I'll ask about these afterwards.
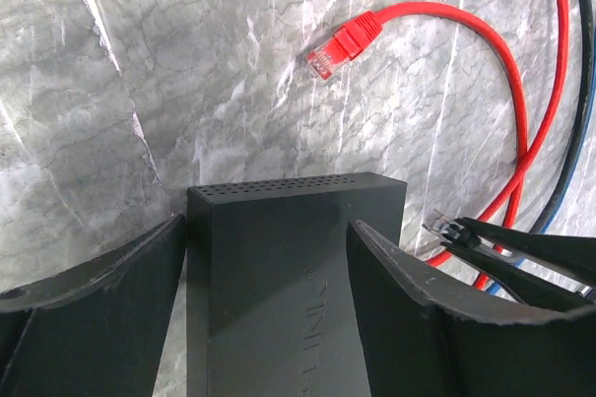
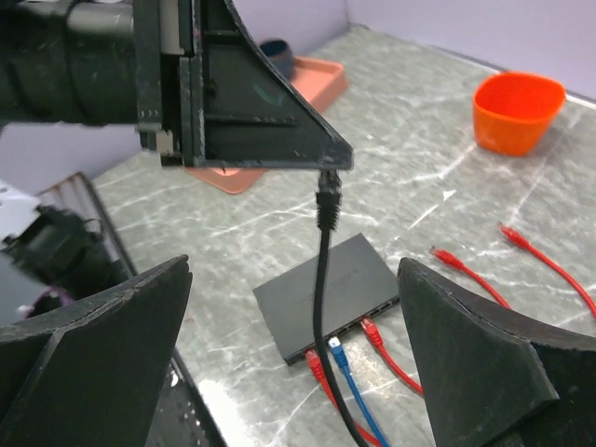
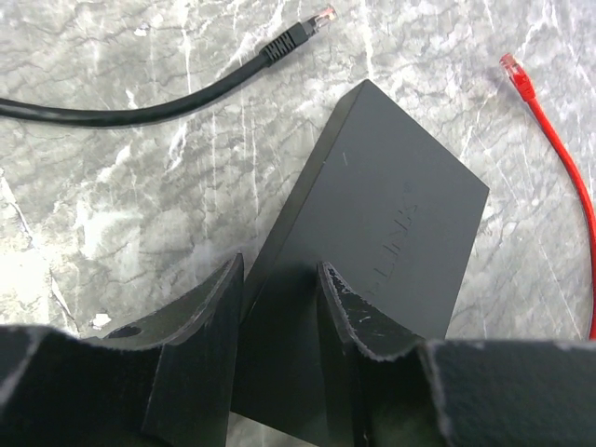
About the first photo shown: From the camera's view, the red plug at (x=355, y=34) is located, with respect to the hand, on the right.
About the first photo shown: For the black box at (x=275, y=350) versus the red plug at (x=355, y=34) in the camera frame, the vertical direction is down.
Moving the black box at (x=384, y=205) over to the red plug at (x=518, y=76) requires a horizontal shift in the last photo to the right.
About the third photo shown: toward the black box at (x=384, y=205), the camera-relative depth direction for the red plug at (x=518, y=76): closer
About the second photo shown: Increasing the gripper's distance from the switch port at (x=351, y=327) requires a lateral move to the left.
